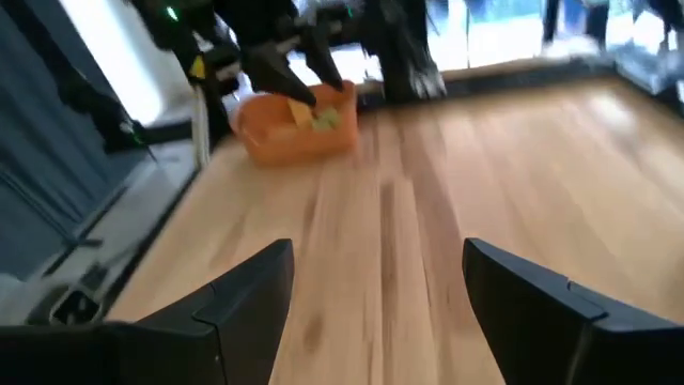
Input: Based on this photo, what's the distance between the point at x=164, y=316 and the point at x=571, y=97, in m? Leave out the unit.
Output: 0.660
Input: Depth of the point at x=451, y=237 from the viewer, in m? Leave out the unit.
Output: 0.381
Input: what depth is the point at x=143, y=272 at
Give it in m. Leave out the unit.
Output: 0.431
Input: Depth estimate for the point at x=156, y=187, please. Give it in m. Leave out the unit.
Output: 2.308
